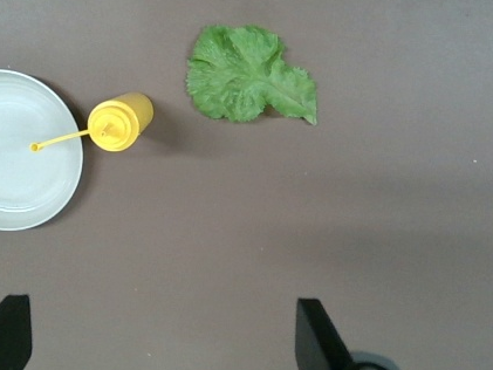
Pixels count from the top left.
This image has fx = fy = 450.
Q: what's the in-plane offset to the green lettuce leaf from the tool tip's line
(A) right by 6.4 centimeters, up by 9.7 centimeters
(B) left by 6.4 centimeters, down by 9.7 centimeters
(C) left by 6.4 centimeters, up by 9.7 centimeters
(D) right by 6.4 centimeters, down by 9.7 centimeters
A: (A) right by 6.4 centimeters, up by 9.7 centimeters
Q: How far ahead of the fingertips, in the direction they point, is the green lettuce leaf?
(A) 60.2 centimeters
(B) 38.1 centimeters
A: (B) 38.1 centimeters
